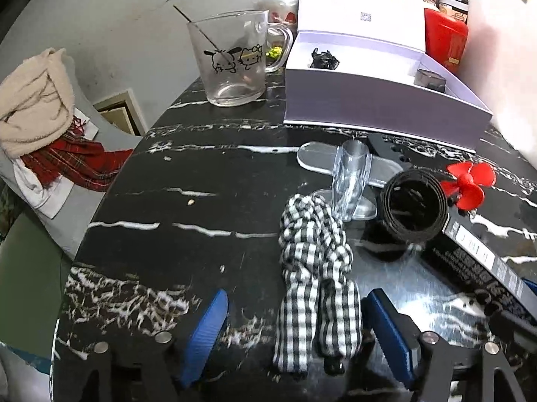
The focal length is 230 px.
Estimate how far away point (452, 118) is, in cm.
17.7
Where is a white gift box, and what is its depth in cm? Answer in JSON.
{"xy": [378, 52], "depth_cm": 29.2}
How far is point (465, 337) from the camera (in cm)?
10.6
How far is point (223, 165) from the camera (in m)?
0.180
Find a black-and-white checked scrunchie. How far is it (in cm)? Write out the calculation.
Pixel: (315, 253)
Opposite edges: (285, 282), (356, 286)
Span in the image = √((356 − 285)² + (286 − 282)²) = 71 px
Physical span ≈ 3.5 cm
Depth = focal length × physical span / span in the image = 230 × 3.5 / 71 = 11.3 cm
